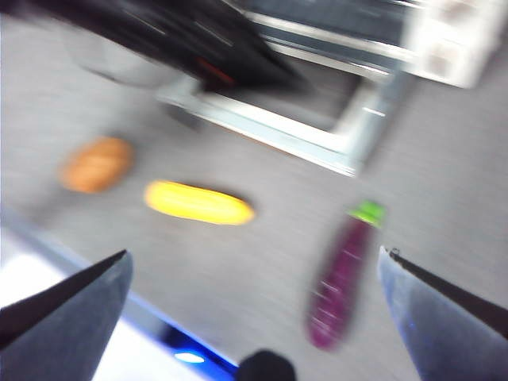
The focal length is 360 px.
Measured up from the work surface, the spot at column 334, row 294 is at 3 centimetres.
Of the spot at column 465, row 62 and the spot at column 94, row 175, the spot at column 94, row 175 is lower.
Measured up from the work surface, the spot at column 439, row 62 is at 6 centimetres.
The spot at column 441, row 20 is 12 centimetres above the work surface.
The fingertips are 31 centimetres off the work surface.
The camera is 44 centimetres above the work surface.
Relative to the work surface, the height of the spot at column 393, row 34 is 7 centimetres.
